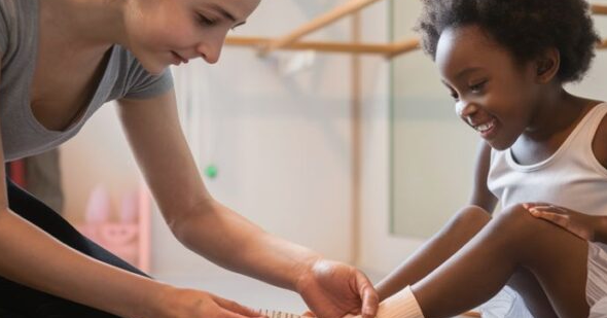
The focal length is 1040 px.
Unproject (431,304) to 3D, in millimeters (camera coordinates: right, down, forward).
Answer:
(160, 181, 1285)

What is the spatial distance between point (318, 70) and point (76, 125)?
2.35 m

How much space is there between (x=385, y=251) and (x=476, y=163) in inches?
73.6

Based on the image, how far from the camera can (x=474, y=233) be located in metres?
1.48

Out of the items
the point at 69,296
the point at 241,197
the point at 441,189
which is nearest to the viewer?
the point at 69,296

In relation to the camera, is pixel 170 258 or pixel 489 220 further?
pixel 170 258

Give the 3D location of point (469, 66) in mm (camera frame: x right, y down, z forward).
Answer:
(231, -129, 1440)

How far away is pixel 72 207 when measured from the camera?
11.1ft

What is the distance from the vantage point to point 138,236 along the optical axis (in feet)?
11.1

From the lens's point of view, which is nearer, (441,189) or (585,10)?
(585,10)

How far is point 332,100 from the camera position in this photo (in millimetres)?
3720

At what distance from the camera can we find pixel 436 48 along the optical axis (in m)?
1.57

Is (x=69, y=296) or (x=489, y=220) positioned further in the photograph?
(x=489, y=220)

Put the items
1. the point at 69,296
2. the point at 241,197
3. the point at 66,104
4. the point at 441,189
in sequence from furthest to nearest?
the point at 241,197, the point at 441,189, the point at 66,104, the point at 69,296

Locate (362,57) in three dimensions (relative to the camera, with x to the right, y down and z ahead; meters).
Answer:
(0.21, -0.36, 3.72)

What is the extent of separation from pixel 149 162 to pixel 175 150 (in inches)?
1.6

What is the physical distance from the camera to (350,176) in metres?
3.76

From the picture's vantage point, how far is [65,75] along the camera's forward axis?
134 cm

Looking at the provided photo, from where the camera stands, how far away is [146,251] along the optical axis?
336cm

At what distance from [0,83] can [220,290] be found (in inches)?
62.1

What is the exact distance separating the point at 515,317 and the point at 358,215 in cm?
226

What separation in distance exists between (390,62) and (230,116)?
1.89ft

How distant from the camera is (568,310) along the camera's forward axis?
132 cm
